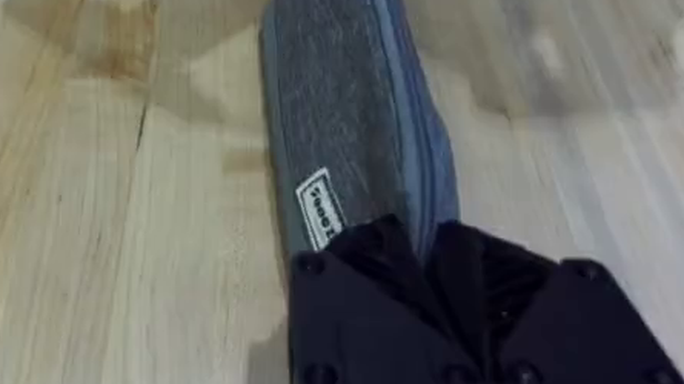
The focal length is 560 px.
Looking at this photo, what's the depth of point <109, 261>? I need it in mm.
251 millimetres
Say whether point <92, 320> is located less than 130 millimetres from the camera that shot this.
No
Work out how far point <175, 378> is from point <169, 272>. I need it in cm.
4.8 centimetres
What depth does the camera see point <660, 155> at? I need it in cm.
34.9 centimetres
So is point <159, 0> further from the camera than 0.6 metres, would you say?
No
